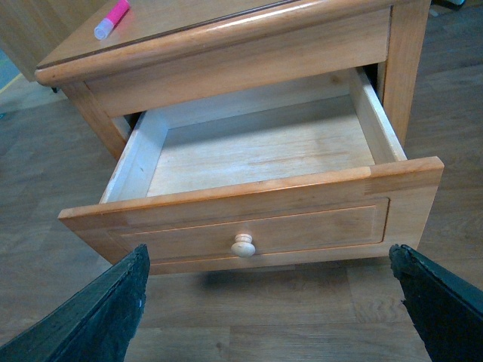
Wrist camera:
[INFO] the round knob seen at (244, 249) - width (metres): 0.02
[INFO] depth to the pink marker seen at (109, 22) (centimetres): 40
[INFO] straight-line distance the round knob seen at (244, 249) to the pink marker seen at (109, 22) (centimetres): 35
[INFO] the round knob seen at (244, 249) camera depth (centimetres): 30
